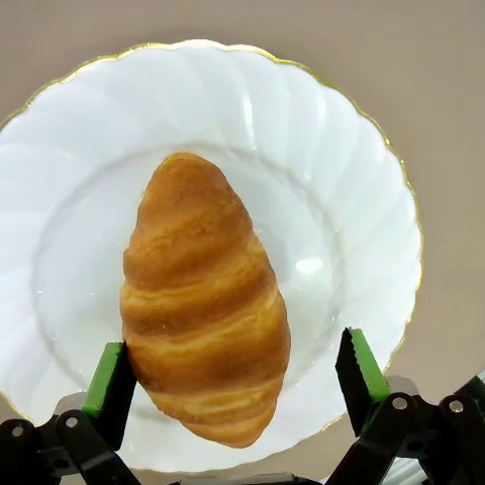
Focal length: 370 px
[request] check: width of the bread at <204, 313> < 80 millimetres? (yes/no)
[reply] yes
